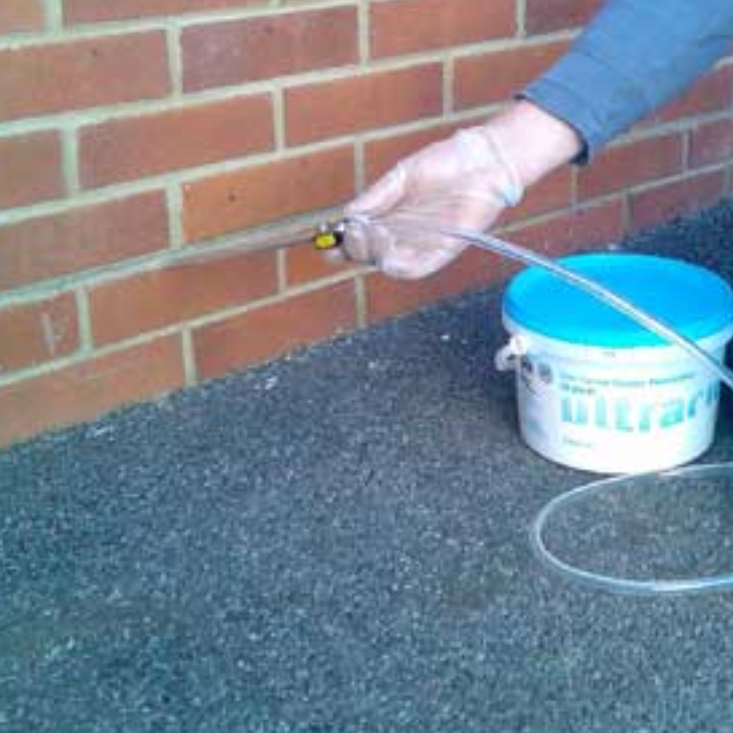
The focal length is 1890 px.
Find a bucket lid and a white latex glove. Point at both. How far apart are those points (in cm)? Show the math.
Bucket lid: at (629, 283), depth ≈ 181.9 cm
White latex glove: at (455, 189), depth ≈ 162.1 cm
Offset across the image ≈ 17.7 cm
Depth offset = 181.9 - 162.1 = 19.8 cm
Total distance = √(offset across the image² + depth offset²) = √(17.7² + 19.8²) = 26.6 cm
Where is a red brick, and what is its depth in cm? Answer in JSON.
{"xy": [52, 79], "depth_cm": 166.7}
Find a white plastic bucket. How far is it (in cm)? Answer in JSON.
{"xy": [616, 363], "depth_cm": 166.6}
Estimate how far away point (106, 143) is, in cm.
172.3
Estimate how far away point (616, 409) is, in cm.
170.1
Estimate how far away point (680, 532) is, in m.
1.669
